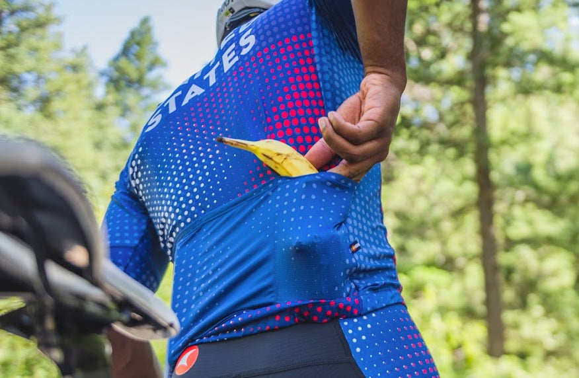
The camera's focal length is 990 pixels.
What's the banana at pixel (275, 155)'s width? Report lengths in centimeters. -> 3.2 cm
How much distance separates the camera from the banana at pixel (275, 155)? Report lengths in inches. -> 44.6 in
